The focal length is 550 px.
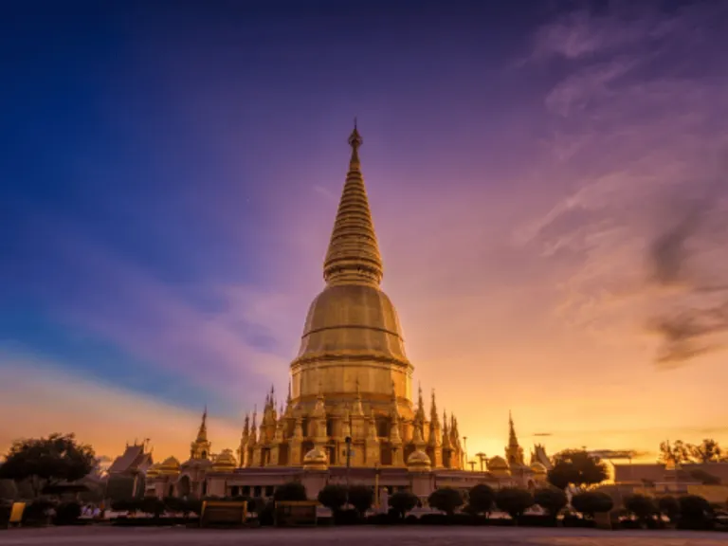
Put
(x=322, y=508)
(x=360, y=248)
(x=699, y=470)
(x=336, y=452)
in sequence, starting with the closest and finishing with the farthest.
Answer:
(x=322, y=508) < (x=336, y=452) < (x=360, y=248) < (x=699, y=470)

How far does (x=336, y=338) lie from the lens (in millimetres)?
52094

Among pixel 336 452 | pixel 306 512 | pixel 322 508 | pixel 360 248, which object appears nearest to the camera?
pixel 306 512

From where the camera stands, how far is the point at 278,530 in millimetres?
25016

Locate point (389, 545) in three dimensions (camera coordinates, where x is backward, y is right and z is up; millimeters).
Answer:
(-18625, 849, -9212)

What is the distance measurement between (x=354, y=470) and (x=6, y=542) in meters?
23.6

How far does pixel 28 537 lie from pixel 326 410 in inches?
1051

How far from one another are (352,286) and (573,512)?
91.8 feet

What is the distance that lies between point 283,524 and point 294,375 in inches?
1043

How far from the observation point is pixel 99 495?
250ft

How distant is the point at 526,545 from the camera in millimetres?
19094

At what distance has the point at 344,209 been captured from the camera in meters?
62.1

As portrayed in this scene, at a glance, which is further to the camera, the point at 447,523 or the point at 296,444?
the point at 296,444

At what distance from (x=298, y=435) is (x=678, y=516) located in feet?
87.1

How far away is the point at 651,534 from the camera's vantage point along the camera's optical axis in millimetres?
25734

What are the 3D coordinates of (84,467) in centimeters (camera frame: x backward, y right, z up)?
(-4975, -2520, -1759)

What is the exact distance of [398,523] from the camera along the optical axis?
29.2m

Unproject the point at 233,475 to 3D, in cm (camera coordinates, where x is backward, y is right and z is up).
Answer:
(-3938, -931, -1446)

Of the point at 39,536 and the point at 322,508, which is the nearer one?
the point at 39,536

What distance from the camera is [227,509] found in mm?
27078

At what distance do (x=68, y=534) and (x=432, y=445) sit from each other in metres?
29.1

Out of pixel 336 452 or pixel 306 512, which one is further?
pixel 336 452

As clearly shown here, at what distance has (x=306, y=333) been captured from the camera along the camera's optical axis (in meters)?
55.1
